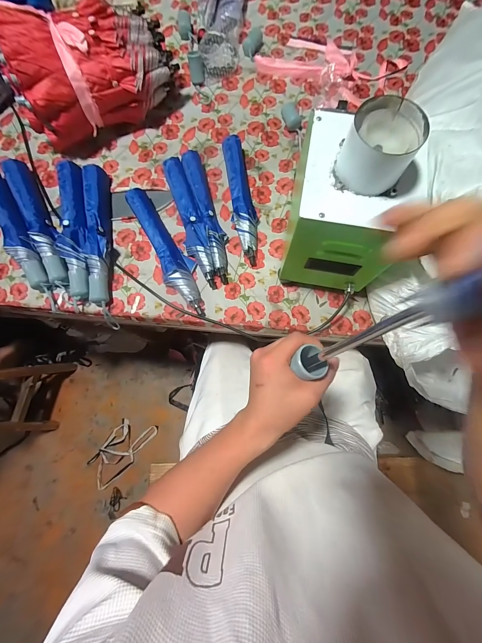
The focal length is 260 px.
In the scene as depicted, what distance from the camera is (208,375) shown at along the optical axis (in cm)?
64.9

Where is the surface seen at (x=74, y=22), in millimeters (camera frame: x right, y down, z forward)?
(-342, -614, 527)

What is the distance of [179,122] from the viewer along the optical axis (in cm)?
68.5

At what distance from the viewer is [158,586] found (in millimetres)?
214

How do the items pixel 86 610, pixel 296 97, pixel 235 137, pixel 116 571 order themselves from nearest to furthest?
pixel 86 610, pixel 116 571, pixel 235 137, pixel 296 97

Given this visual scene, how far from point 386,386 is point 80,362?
1462 millimetres

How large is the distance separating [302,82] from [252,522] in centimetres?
97.9

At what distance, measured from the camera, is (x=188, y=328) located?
0.61m

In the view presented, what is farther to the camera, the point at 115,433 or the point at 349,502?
the point at 115,433

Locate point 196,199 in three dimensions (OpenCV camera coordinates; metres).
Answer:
(-0.103, -0.283, 0.593)

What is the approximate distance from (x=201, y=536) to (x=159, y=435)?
1011 mm

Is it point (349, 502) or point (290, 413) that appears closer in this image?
point (290, 413)

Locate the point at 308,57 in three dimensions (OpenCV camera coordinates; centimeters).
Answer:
(18.9, -73.5, 71.4)

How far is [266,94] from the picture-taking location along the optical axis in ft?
2.29

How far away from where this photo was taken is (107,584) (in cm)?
22.2

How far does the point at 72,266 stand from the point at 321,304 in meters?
0.55

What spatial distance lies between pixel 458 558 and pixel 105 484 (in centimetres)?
126.7

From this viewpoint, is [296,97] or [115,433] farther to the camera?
[115,433]

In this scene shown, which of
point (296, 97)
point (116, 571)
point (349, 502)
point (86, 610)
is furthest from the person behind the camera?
point (296, 97)

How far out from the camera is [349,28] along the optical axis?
0.74 metres

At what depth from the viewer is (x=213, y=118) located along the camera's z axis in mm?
690

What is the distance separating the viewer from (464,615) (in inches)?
7.60

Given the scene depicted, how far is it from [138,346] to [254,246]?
2.990 ft
